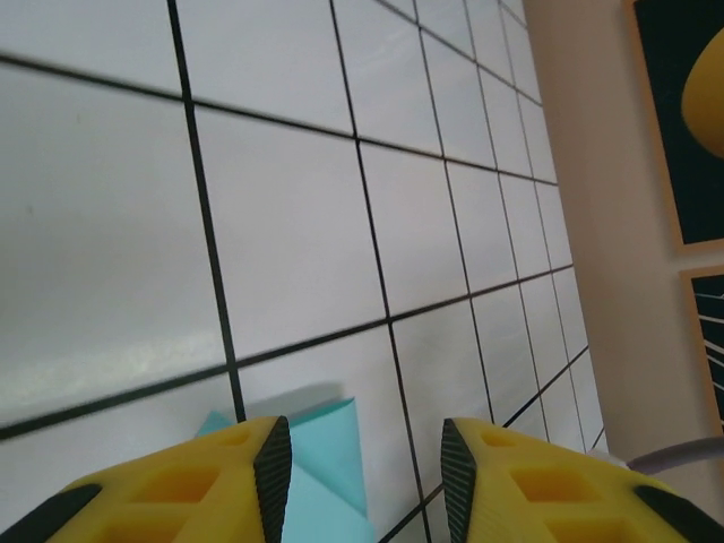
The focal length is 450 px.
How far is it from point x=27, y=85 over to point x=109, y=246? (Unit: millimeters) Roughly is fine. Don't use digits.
fifty millimetres
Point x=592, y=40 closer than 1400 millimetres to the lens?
yep
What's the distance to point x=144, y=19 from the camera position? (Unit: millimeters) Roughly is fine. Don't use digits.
one hundred fifty-seven millimetres
